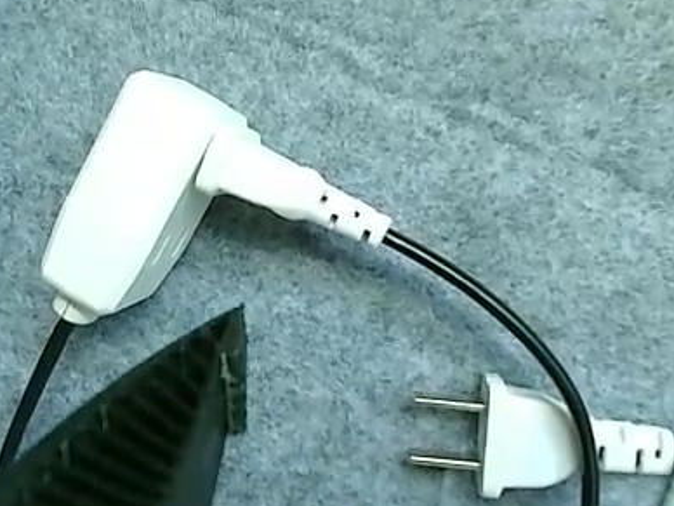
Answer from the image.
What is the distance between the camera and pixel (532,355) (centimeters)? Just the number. 17.4
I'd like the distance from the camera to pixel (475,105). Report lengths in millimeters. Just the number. 171
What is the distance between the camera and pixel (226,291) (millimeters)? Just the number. 181
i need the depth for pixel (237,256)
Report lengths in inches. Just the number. 7.1
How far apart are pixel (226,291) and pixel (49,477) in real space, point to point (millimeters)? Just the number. 93
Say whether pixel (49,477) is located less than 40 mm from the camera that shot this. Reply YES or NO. NO
